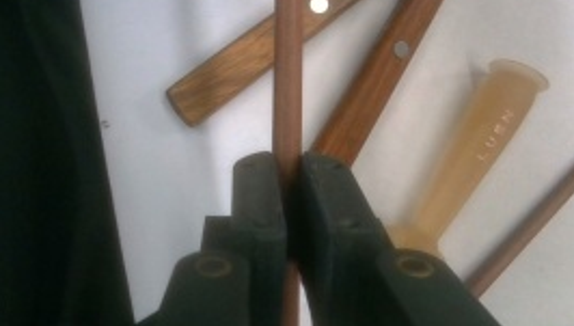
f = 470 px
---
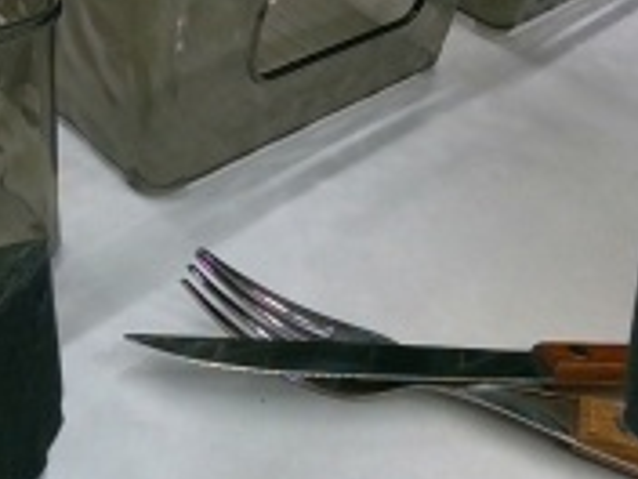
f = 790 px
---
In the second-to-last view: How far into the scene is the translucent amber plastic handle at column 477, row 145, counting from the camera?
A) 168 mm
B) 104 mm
A) 168 mm
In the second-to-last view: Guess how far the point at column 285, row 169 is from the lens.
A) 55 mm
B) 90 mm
B) 90 mm
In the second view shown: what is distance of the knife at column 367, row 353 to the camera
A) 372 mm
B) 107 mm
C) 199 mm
C) 199 mm
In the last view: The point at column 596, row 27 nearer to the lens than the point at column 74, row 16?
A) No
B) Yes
A) No
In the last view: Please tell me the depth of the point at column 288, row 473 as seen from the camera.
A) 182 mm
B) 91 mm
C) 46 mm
A) 182 mm
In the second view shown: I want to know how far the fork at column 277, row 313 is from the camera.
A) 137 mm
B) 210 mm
B) 210 mm
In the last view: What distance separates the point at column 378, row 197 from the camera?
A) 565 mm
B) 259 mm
B) 259 mm
